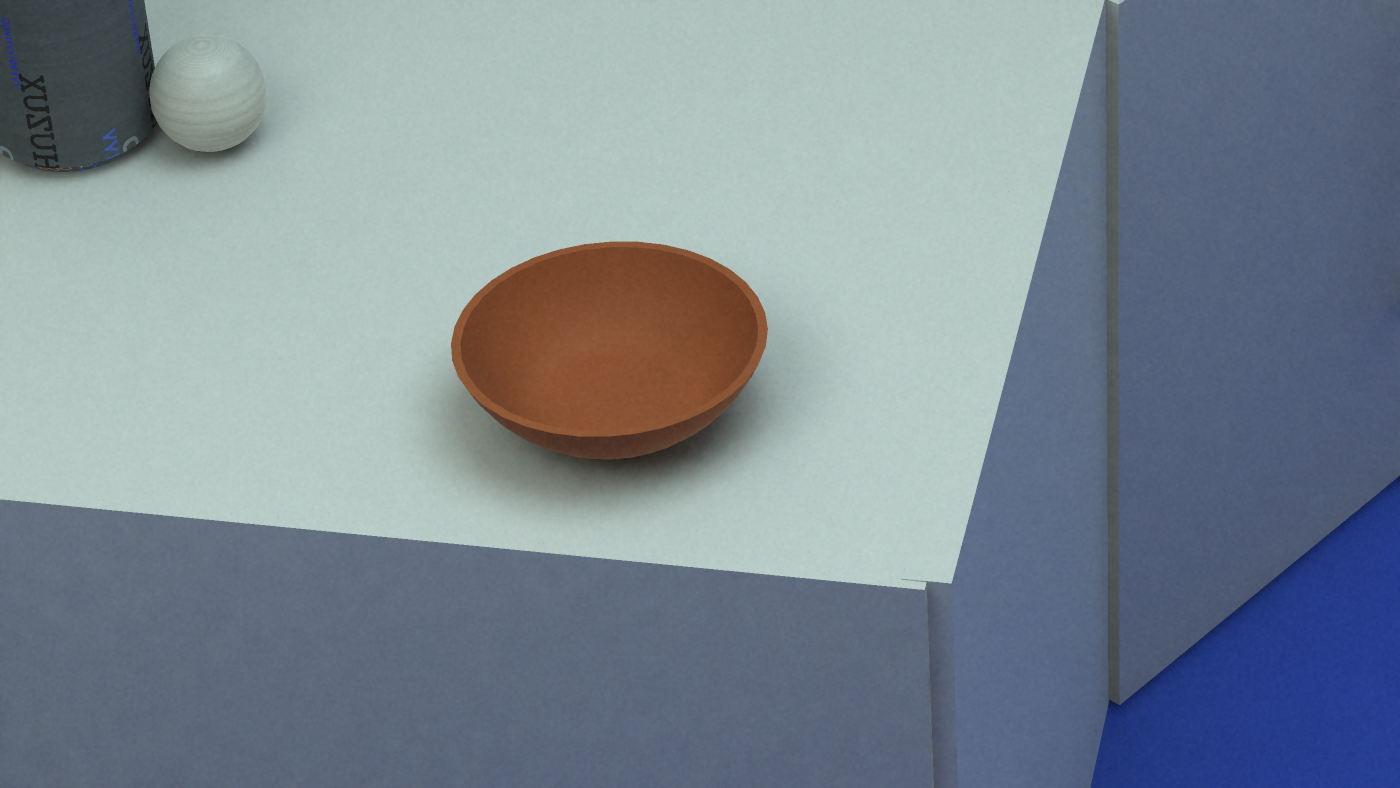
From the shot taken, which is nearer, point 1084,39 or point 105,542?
point 105,542

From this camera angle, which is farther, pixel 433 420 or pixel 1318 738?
pixel 1318 738

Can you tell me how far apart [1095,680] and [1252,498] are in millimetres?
113

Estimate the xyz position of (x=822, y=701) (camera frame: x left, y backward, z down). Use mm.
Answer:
(-38, -1424, 94)

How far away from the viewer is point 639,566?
4.609 ft

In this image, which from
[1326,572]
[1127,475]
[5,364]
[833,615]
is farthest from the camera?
[1326,572]

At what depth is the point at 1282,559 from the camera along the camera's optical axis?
6.178ft

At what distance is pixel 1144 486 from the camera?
177.5 centimetres

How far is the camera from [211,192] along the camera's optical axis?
156.6 cm

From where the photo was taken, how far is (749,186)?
155.1cm

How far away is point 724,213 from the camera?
1540 mm

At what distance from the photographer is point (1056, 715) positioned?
1672 millimetres

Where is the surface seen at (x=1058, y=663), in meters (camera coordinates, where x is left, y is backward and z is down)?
(-0.128, -1.664, 0.096)

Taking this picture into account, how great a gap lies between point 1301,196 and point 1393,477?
196 mm

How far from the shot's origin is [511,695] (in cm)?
145.0

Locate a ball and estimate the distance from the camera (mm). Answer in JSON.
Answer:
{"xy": [208, 93], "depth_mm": 1557}

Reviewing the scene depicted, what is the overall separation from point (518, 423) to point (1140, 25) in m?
0.34

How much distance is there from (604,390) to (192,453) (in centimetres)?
13.1
